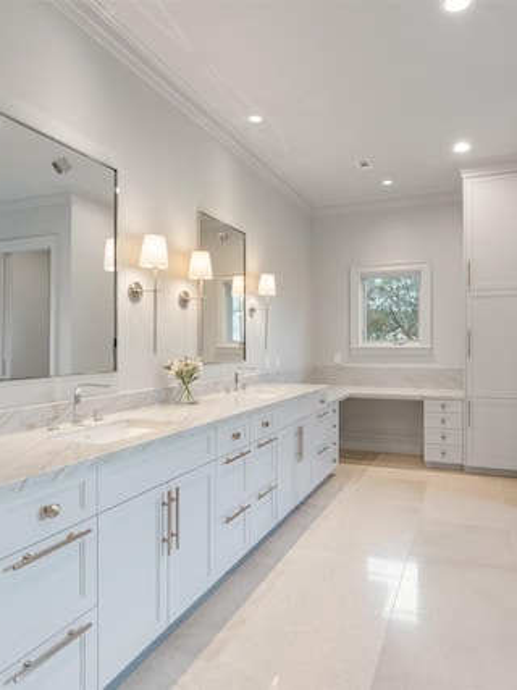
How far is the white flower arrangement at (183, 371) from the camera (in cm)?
282.4
